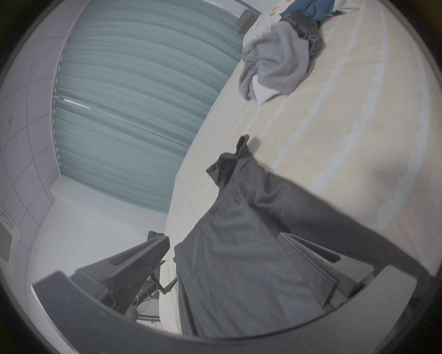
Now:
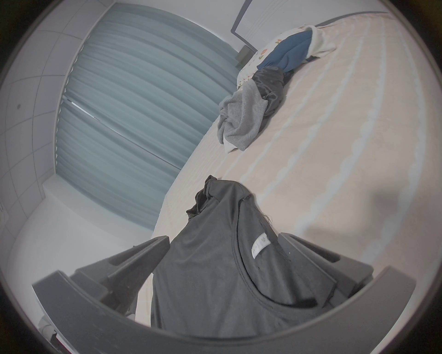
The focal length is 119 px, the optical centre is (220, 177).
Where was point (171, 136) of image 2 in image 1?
[175, 113]
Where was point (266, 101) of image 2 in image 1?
[306, 41]
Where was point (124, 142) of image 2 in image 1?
[126, 127]
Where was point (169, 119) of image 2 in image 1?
[171, 94]
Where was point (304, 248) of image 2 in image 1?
on the gripper
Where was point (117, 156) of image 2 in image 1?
[120, 143]
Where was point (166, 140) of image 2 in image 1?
[170, 118]
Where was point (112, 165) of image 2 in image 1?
[117, 153]
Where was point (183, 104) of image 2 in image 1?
[184, 76]
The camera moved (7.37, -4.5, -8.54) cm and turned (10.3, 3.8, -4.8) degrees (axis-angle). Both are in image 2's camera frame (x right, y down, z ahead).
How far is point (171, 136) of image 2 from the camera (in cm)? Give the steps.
Match in image 1: (175, 113)
Lens distortion: too large to triangulate
Estimated depth ~ 140.9 cm
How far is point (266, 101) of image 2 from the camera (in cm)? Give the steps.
Match in image 1: (306, 41)
Lens distortion: too large to triangulate
Estimated depth ~ 26.3 cm
